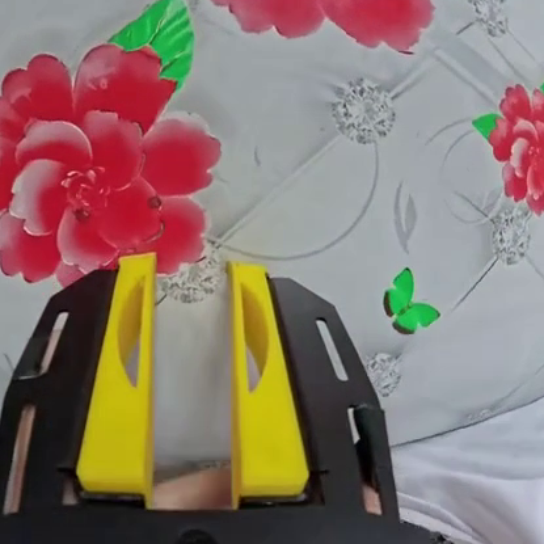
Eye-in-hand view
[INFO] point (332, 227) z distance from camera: 25.0 centimetres
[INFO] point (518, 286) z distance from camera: 28.8 centimetres
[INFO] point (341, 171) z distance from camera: 24.2 centimetres
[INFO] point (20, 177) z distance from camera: 20.7 centimetres
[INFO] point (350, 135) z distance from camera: 23.8 centimetres
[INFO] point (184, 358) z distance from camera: 24.4 centimetres
